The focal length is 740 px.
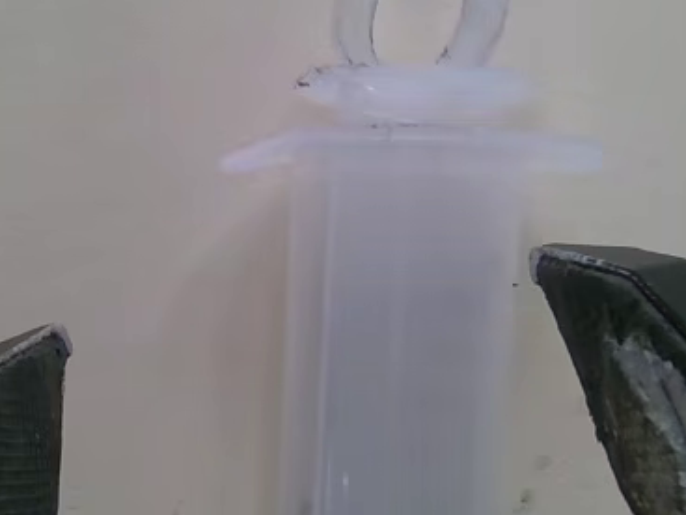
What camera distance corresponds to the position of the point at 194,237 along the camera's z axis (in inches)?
5.31

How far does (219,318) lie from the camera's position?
134 mm

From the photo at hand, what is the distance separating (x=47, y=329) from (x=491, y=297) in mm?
68

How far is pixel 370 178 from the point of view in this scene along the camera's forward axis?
108 millimetres

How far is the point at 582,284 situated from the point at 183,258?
0.072 metres

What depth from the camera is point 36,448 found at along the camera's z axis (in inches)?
3.23

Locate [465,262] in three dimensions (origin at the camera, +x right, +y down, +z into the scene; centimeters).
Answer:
(1.7, 0.1, 10.8)

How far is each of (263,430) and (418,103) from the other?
0.212 ft

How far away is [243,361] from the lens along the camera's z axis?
0.439 ft

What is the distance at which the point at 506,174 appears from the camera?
0.368ft

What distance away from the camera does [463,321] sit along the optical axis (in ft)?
0.367

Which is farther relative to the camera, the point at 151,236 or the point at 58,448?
the point at 151,236

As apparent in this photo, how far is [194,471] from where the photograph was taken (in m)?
0.134

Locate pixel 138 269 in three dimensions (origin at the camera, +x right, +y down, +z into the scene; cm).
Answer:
(-3.9, 0.2, 13.5)

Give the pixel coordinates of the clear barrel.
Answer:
(403, 372)
